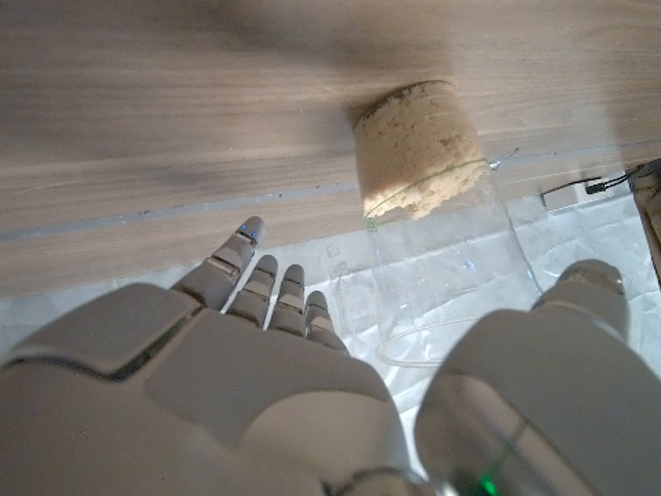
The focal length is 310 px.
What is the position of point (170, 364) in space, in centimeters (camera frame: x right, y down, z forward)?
(-3.2, 2.2, 5.9)

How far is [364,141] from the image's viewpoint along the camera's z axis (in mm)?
170

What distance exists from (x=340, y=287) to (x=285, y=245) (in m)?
0.12

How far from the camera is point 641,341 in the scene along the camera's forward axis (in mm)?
830

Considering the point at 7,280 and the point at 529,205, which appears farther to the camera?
the point at 529,205

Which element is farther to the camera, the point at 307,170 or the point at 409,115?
the point at 307,170

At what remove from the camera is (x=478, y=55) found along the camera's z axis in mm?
150

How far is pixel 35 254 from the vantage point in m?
0.24

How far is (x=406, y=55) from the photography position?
13.5 cm

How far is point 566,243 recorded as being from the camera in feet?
2.64

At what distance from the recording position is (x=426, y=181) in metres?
0.15

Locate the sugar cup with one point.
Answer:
(424, 174)

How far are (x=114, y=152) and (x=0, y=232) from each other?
12.3cm

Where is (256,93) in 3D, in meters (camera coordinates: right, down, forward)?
(-0.031, -0.060, 0.129)

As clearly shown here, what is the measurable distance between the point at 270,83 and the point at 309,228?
1.044 feet

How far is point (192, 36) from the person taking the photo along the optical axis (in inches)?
3.72

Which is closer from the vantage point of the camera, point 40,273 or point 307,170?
point 307,170

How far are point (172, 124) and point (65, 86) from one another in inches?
1.53
